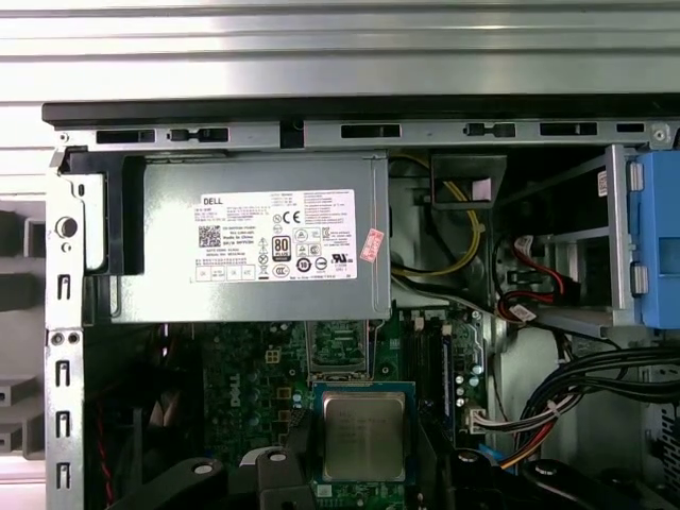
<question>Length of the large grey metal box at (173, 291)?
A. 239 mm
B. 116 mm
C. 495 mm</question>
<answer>B.</answer>
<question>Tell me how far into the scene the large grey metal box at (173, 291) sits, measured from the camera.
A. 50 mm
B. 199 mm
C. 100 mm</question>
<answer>B.</answer>
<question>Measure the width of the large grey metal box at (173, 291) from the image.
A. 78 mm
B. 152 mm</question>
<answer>A.</answer>
